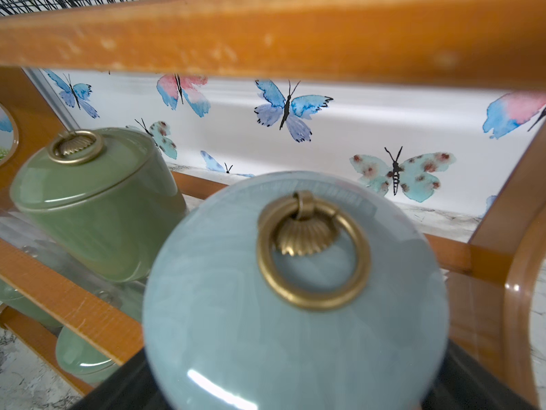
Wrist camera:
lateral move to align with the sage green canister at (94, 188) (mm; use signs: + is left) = +103
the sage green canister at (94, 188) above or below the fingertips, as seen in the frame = above
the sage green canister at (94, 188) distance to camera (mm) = 118
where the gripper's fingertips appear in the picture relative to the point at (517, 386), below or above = above
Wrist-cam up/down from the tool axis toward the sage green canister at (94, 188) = up
